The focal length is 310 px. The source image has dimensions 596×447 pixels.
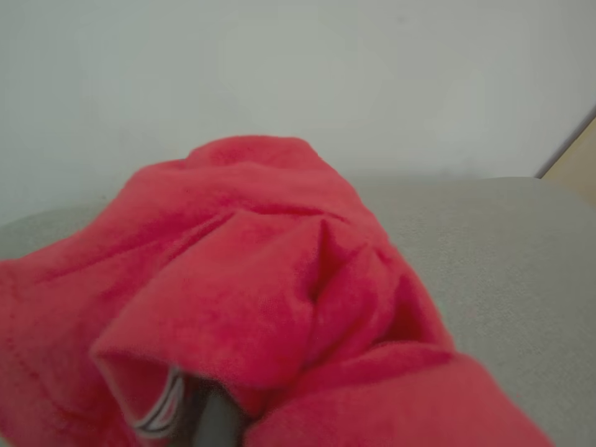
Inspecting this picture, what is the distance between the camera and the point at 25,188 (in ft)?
1.116

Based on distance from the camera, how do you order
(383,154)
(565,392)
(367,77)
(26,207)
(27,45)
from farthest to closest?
(383,154) → (367,77) → (26,207) → (27,45) → (565,392)

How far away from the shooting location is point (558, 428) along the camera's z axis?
0.197 m

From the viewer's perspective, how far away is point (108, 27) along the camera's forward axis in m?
0.293

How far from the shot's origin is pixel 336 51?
16.10 inches

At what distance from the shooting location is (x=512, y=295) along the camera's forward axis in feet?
1.012

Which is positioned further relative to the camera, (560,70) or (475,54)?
(560,70)

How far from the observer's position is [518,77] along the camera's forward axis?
1.868 feet

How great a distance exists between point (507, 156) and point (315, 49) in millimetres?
572

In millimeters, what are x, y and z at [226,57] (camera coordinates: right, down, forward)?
(-85, -193, 358)

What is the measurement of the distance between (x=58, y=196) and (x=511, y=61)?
72.7cm

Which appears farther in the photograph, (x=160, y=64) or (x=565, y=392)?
(x=160, y=64)

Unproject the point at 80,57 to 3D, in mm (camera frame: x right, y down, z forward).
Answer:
(-220, -169, 295)

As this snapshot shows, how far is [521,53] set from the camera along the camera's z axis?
1.748 feet

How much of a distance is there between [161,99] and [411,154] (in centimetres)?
44.0

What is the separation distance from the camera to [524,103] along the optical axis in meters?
0.628

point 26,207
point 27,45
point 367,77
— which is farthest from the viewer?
point 367,77

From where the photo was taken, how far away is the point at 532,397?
214 mm

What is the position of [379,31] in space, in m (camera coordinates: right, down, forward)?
(0.104, -0.250, 0.417)

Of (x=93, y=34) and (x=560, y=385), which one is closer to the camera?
(x=560, y=385)

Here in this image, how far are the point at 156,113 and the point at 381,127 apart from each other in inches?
13.65

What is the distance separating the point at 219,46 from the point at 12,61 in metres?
0.205

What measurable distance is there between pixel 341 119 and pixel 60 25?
354 millimetres
